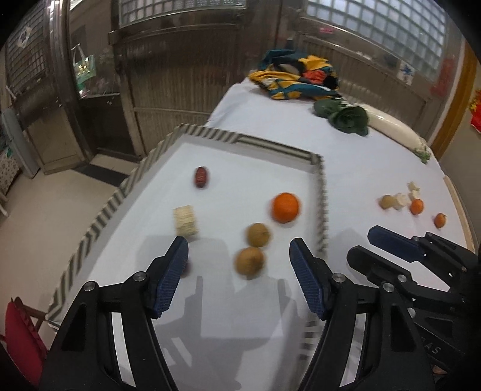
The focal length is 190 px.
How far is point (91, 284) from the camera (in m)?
0.061
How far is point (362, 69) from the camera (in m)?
0.453
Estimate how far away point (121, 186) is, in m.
0.183
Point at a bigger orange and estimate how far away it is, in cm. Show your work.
Pixel: (286, 207)
Edge pixels: (285, 192), (285, 223)
Span in the image = 223 - 192 = 31 px
True span ≈ 3.4 cm
Depth = focal length * true span / span in the image = 190 * 3.4 / 31 = 20.8 cm
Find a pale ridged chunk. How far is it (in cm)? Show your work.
Pixel: (185, 218)
Edge pixels: (182, 206), (188, 236)
Span in the image = sqrt((188 - 182)^2 + (236 - 206)^2) = 31 px
True span ≈ 3.1 cm
Depth = focal length * true span / span in the image = 190 * 3.1 / 31 = 19.0 cm
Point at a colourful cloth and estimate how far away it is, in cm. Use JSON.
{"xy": [296, 78], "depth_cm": 44.2}
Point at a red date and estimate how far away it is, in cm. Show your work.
Pixel: (201, 177)
Edge pixels: (200, 166), (200, 188)
Span in the image = 188 - 166 = 22 px
True span ≈ 2.9 cm
Depth = focal length * true span / span in the image = 190 * 2.9 / 22 = 25.0 cm
